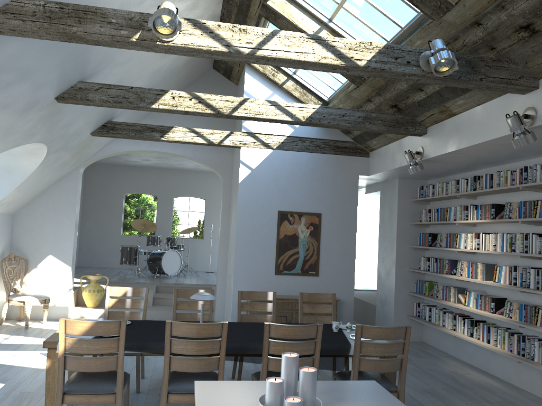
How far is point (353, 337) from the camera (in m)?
4.452
